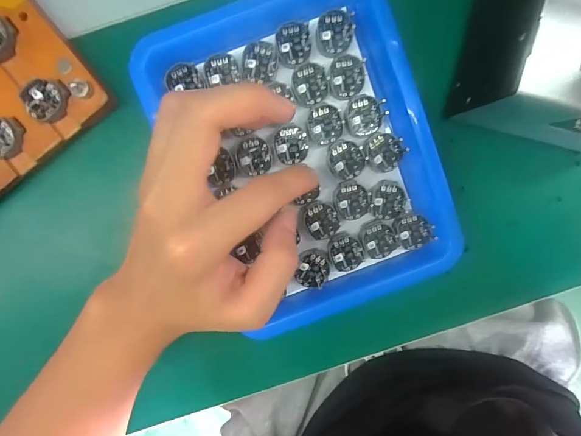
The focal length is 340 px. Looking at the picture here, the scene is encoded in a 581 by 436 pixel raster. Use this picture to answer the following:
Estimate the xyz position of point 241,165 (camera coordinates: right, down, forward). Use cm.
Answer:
(-3.5, -3.7, 24.1)

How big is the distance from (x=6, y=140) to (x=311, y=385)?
356 mm

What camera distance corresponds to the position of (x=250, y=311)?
0.575ft

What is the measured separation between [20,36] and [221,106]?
185 millimetres

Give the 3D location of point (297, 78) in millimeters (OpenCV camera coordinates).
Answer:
(5, -96, 238)

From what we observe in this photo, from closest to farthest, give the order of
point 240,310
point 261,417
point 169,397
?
point 240,310 < point 169,397 < point 261,417

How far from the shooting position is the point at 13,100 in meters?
0.229

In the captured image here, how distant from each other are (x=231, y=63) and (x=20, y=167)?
0.536 ft

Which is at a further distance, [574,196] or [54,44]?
[574,196]

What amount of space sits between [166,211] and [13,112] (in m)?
0.163

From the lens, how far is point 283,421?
370 mm

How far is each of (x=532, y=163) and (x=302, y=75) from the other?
0.190 meters

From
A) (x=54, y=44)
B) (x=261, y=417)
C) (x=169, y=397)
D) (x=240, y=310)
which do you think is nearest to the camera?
(x=240, y=310)

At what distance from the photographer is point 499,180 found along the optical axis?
276mm

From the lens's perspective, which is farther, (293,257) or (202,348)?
(202,348)

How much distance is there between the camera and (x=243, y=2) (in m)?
0.235

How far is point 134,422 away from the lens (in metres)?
0.252

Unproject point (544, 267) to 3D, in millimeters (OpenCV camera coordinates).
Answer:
(202, 39, 274)

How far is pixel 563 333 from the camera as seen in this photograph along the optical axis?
0.379 metres

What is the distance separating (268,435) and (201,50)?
0.370m

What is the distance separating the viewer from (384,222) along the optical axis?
0.251m

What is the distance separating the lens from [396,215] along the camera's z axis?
9.87 inches
